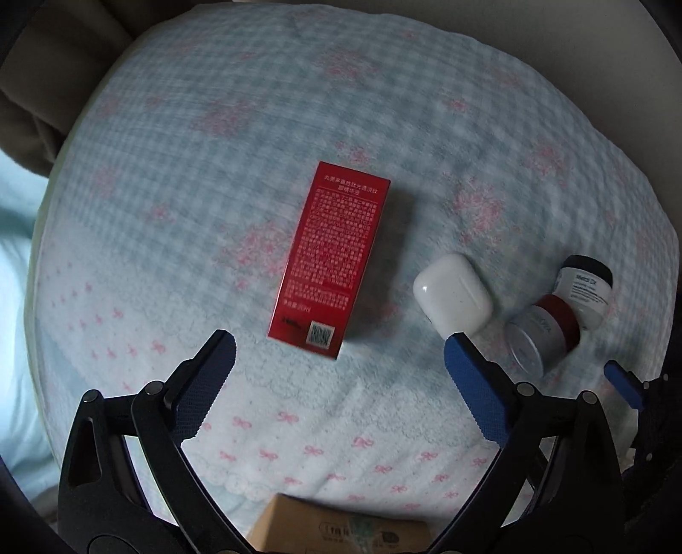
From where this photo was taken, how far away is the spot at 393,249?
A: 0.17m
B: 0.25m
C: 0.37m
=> A
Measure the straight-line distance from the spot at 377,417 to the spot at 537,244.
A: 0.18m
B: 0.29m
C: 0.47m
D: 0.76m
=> A
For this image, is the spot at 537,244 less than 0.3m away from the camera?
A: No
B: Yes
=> B
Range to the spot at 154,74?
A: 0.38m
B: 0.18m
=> B
